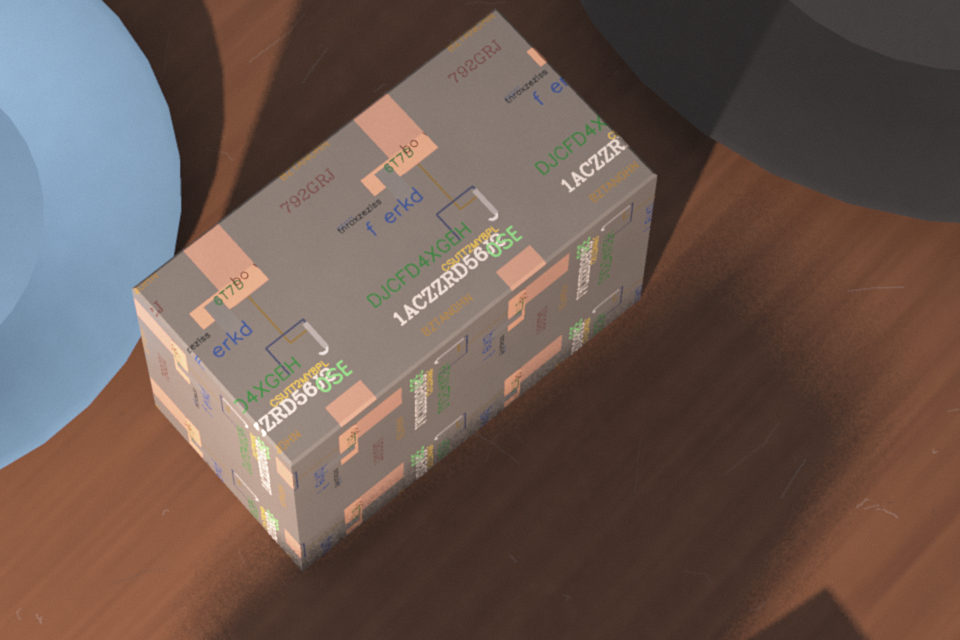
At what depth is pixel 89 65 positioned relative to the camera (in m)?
0.995

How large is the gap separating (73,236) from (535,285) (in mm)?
146

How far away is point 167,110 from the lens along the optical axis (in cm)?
98.5

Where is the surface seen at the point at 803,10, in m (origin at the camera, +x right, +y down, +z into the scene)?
(0.091, -0.087, 1.015)

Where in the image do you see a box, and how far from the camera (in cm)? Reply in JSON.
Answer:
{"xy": [397, 287], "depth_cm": 89.6}

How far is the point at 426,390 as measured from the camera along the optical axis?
2.984ft

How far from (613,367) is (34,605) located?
6.61 inches

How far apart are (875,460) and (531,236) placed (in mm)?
130

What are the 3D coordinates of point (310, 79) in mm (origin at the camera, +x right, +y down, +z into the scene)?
(-47, -67, 1010)

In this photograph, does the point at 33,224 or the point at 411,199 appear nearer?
the point at 411,199

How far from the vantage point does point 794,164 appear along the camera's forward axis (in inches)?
38.62

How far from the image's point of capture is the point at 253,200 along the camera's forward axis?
0.904 metres

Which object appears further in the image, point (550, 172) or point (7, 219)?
point (7, 219)

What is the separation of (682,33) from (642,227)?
0.087m

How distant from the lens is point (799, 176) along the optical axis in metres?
0.979

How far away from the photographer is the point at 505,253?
2.951 feet

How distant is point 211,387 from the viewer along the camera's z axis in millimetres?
895

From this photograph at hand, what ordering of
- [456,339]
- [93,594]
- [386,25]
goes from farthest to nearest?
[386,25] > [93,594] > [456,339]
